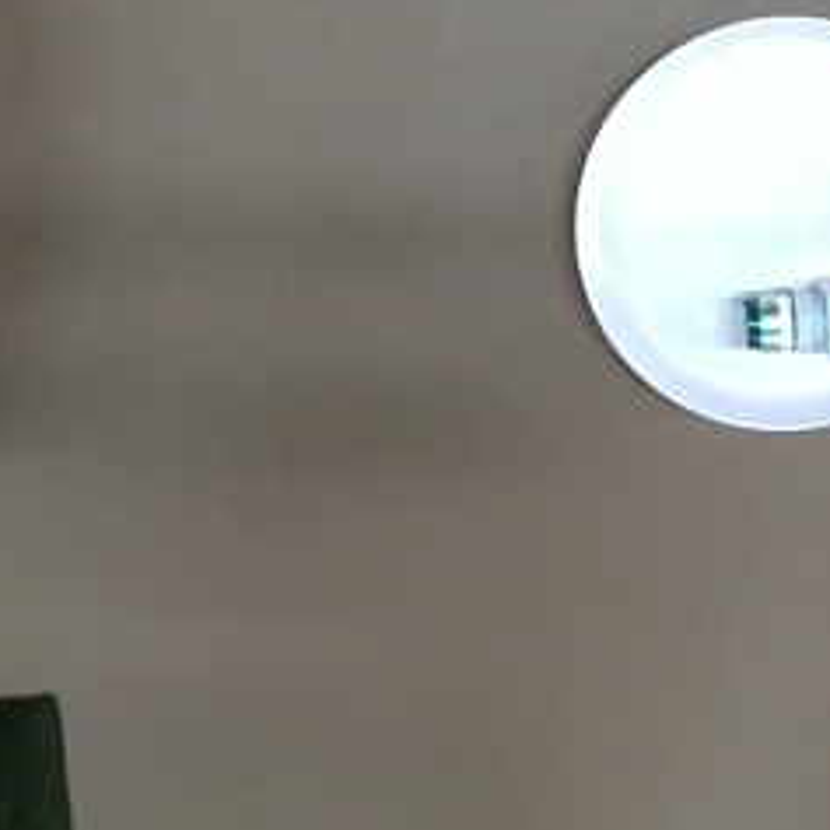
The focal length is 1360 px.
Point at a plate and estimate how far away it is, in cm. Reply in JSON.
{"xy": [793, 152], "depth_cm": 60.7}
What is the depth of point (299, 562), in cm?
64.4
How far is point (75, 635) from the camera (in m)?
0.653
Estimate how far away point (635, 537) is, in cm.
63.7
